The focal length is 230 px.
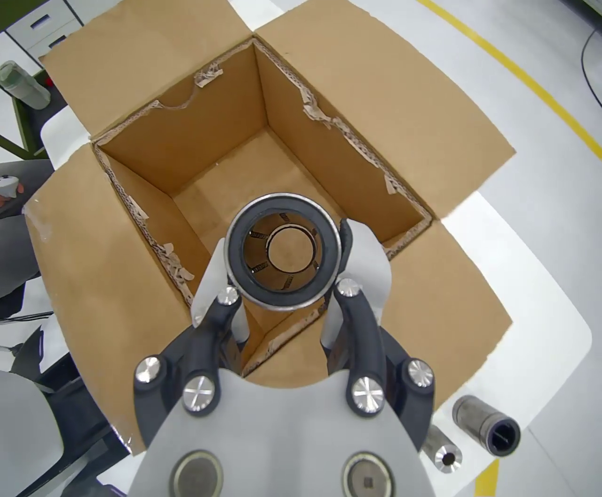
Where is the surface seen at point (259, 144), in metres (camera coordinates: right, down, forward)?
(-0.059, -0.170, 0.399)

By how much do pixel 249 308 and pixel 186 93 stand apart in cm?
30.3

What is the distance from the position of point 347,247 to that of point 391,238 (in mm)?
214

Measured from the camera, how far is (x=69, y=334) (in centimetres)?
19.9

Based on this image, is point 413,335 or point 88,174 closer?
point 413,335

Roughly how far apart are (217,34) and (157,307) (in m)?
0.312

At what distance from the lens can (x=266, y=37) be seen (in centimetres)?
25.3

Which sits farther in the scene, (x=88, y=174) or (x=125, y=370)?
(x=88, y=174)

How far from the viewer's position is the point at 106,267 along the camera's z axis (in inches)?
8.22

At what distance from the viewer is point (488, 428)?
9.41 inches

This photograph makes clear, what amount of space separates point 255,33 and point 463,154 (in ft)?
0.902

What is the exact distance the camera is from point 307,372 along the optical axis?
0.187 meters

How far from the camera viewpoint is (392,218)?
259 mm

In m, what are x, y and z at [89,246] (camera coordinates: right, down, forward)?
(-0.200, 0.007, 0.214)

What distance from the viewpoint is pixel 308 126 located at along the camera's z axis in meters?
0.285

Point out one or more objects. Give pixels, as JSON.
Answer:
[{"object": "hollow metal cylinder", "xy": [284, 252]}]

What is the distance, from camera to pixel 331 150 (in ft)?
0.907

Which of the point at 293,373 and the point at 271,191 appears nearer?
the point at 293,373
